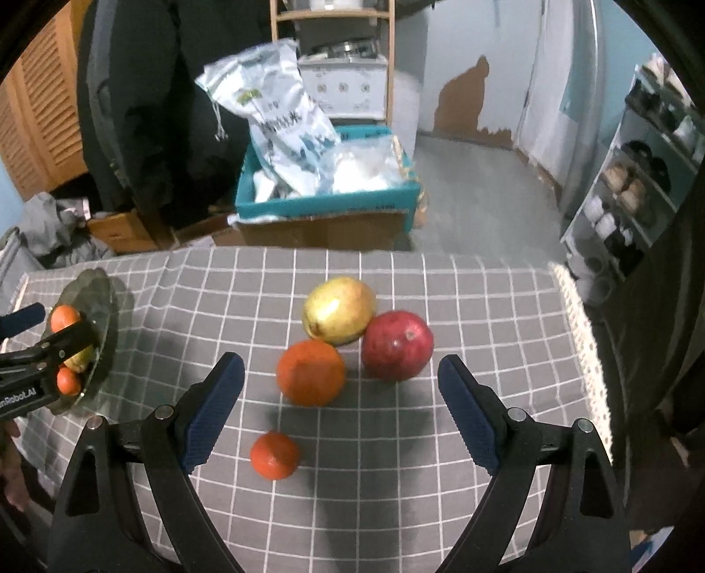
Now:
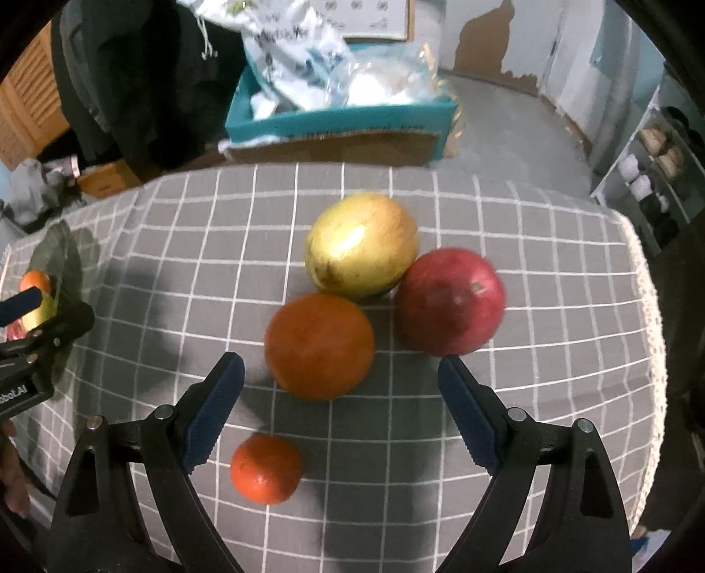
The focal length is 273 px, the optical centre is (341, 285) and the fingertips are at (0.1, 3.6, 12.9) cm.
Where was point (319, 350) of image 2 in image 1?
[310, 375]
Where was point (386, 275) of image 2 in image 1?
[352, 329]
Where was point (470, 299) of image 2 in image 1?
[404, 343]
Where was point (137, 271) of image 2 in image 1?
[174, 320]
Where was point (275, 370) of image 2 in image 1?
[284, 387]
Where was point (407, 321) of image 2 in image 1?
[366, 359]
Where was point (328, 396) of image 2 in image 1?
[317, 405]
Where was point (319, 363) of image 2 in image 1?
[311, 384]
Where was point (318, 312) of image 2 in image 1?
[310, 351]
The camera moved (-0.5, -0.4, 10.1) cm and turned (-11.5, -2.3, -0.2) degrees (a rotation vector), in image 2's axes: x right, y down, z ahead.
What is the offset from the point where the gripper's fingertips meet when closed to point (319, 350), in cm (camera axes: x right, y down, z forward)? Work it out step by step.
Same point in image 1: (310, 375)
Lens distortion: too large to triangulate
Estimated depth ≈ 13.6 cm
Right of the camera = (x - centre x) × depth / focal length = (319 - 341) × 13.6 / 273 = -1.1 cm
Down from the camera = (y - centre y) × depth / focal length = (350 - 285) × 13.6 / 273 = 3.2 cm
From the fingertips = (right, down, depth) - fingertips = (-1.1, 3.2, 13.6) - (0.1, 3.6, 12.9) = (-1.2, -0.4, 0.7) cm
Between the fingers? maybe
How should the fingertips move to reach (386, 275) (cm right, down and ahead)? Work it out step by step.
Same point in image 1: (352, 329)
Lens distortion: small
With the camera's turn undone = (352, 329) rotated by (11.5, 2.3, 0.2) degrees = (363, 274)
Parallax in x = 363 - 386 = -23 px
Pixels from centre = 363 - 341 = 22 px
Depth = (focal length × move right - pixels from centre × move ahead) / parallax = (273 × (-0.5) - 22 × 10.1) / (-23) = (-136.5 - 222.2) / (-23) = -358.7 / (-23) = 15.6 cm
Right of the camera = (x - centre x) × depth / focal length = (386 - 341) × 15.6 / 273 = 2.6 cm
Down from the camera = (y - centre y) × depth / focal length = (275 - 285) × 15.6 / 273 = -0.6 cm
From the fingertips = (right, down, depth) - fingertips = (2.6, -0.6, 15.6) - (0.1, 3.6, 12.9) = (2.5, -4.2, 2.7) cm
Between the fingers? no
